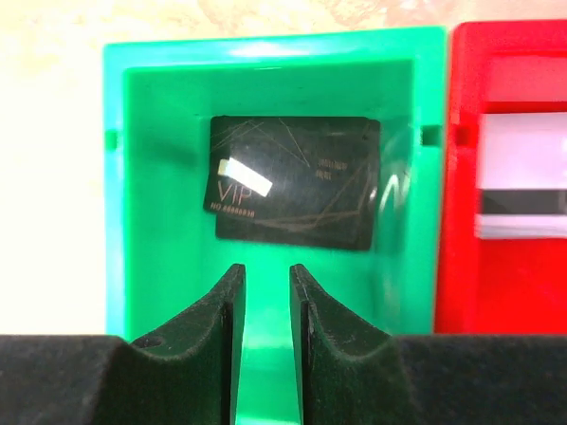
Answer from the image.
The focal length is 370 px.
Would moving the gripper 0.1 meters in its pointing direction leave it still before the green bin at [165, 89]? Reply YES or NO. NO.
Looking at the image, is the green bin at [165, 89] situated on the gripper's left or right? left
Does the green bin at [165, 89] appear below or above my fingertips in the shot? Above.
